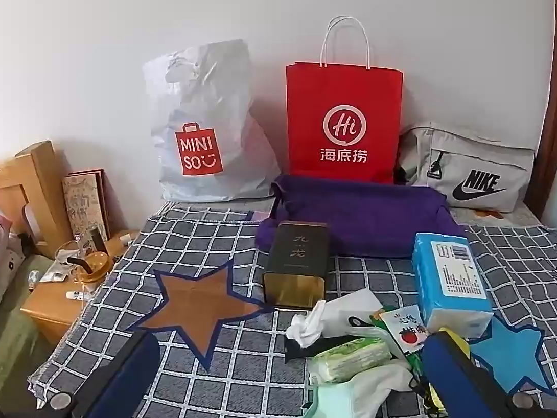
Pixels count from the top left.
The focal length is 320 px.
Would the horizontal pixel coordinate of the centre be larger than that of the blue tissue pack @ (450, 283)?
Answer:
No
A case fits the Miniso bag @ (205, 135) snugly. Would there be room to spare if the black tin @ (297, 268) were put in it instead?
Answer:
Yes
Along the camera's left-right direction, which way would the green tissue pack @ (351, 357) have to move to get closer to the brown star: left or right?
Answer:
Left
